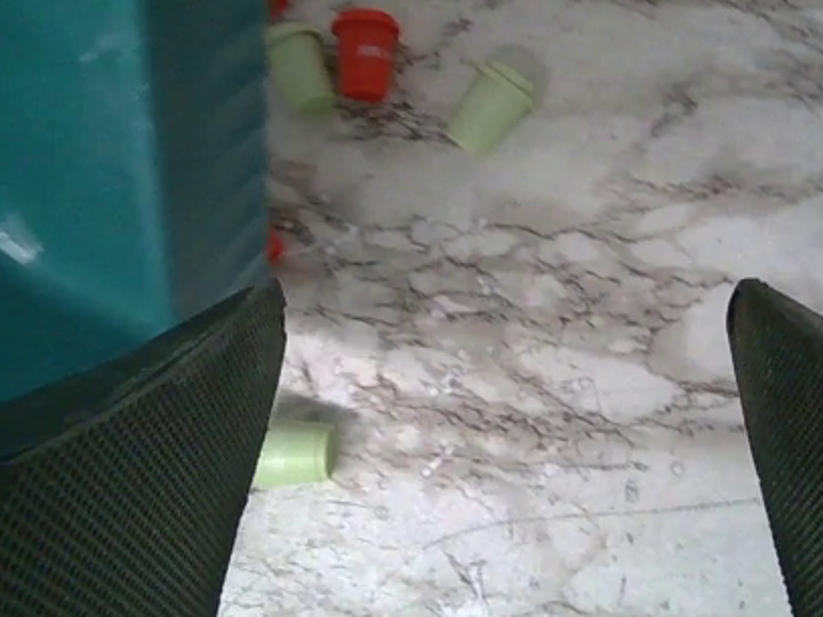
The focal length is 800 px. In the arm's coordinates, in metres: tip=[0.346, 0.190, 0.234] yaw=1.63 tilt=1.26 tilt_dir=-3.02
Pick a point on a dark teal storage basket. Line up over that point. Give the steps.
Dark teal storage basket: pixel (65, 63)
Spot straight below the gripper: (602, 430)
Gap right in the picture: about -0.147 m
Gap up in the picture: about 0.094 m
Picture right, in the arm's axes = (cos(yaw), sin(yaw)) = (cos(1.63), sin(1.63)) = (-0.059, 0.998)
Picture up, in the arm's axes = (-sin(yaw), cos(yaw)) = (-0.998, -0.059)
Move = gap right * picture right + gap up * picture up = -0.147 * (-0.059, 0.998) + 0.094 * (-0.998, -0.059) = (-0.085, -0.152) m
New position = tip + move = (0.346, 0.190) + (-0.085, -0.152) = (0.261, 0.038) m
Length of the move = sqrt((-0.085)^2 + (-0.152)^2) = 0.174 m
Already lined up (within 0.02 m)? 0.174 >= 0.02, so no
